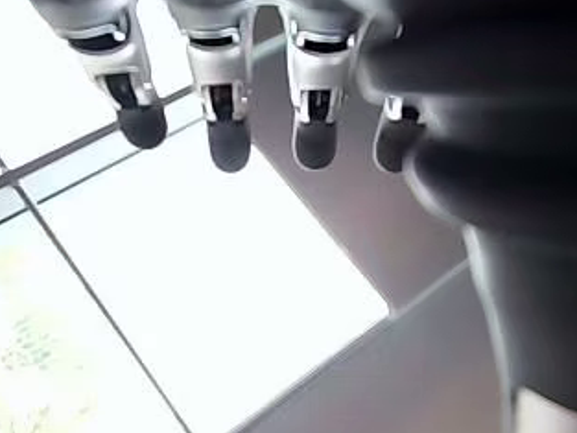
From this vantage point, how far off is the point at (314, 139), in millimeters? 205 millimeters.
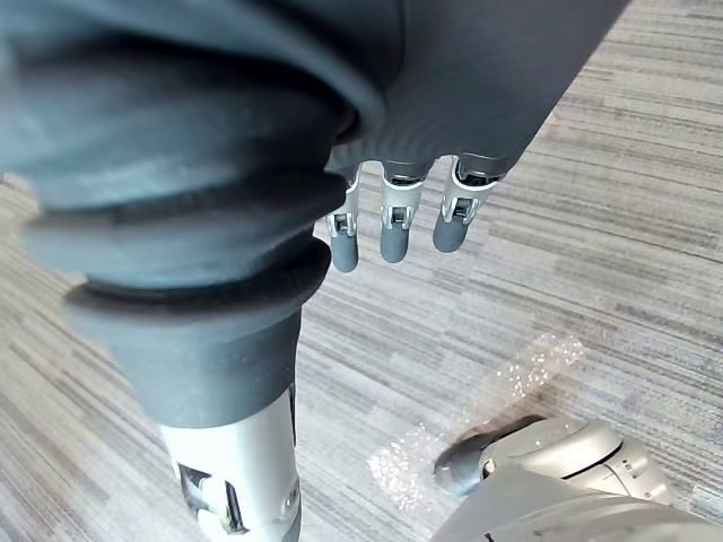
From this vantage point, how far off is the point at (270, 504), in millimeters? 80 millimeters.
